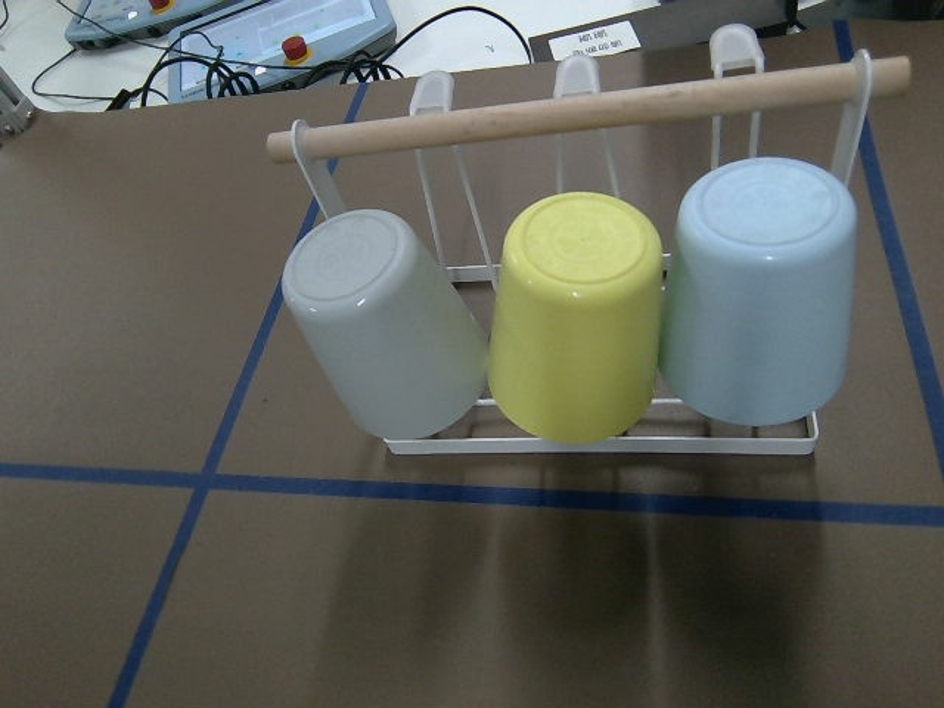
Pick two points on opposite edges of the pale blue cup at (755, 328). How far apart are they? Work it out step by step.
True size ≈ 10.4 cm
Endpoints: (746, 423), (773, 157)
Apparent size = sqrt((773 - 746)^2 + (423 - 157)^2) = 267 px
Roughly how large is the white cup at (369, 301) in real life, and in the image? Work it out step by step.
True size ≈ 10.0 cm
Endpoints: (320, 226), (449, 423)
Apparent size = sqrt((449 - 320)^2 + (423 - 226)^2) = 235 px
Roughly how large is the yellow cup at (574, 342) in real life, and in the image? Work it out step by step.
True size ≈ 10.4 cm
Endpoints: (565, 442), (588, 194)
Apparent size = sqrt((588 - 565)^2 + (442 - 194)^2) = 249 px
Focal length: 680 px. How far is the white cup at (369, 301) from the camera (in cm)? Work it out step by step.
Depth = focal length * true size / apparent size = 680 * 10.0 / 235 = 28.9 cm
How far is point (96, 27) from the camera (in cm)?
102.1
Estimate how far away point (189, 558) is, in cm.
38.4
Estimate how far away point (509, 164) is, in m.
0.52
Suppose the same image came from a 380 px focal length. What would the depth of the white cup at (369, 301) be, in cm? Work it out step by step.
Depth = focal length * true size / apparent size = 380 * 10.0 / 235 = 16.2 cm
